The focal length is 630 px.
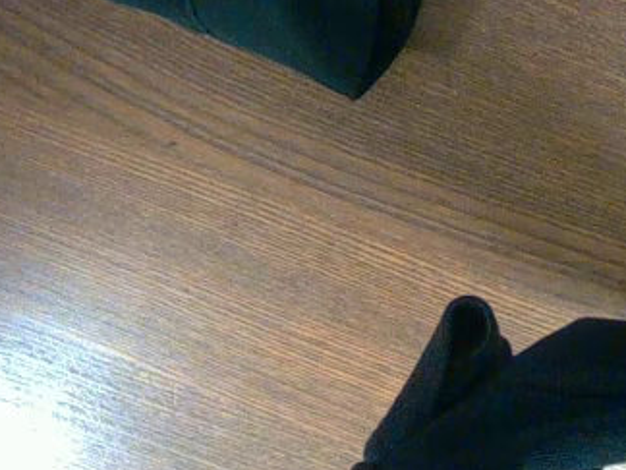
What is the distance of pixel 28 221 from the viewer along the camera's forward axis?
308mm

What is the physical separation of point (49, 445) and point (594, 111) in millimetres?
298

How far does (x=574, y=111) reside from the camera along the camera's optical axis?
0.842 feet

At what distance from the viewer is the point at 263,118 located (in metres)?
0.282

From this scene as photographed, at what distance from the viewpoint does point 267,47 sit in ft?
0.745

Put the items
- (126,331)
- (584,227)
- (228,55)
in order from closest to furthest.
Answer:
(584,227), (228,55), (126,331)

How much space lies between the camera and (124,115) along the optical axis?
0.294 metres

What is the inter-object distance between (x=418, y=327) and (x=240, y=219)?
3.67 inches

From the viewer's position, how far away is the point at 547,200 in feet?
0.860

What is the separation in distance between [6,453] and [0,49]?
0.627 feet

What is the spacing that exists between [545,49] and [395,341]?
0.142 meters

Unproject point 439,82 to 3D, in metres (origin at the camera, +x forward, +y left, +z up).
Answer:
(0.266, -0.054, 0.065)

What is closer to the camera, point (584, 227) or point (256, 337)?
point (584, 227)

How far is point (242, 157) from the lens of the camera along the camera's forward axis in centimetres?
28.6

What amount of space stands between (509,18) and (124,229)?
0.193 m

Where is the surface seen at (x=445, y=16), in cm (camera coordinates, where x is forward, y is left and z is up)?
(26.4, -5.6, 9.1)

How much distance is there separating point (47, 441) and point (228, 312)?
0.375 ft

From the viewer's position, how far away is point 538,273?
0.872 feet

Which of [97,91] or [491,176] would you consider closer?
[491,176]

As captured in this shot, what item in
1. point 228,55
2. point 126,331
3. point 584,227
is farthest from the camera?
point 126,331

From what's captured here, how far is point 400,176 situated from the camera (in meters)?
0.273

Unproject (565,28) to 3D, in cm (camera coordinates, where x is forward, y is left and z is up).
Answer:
(25.4, -10.5, 8.6)

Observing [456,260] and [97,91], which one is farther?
[97,91]
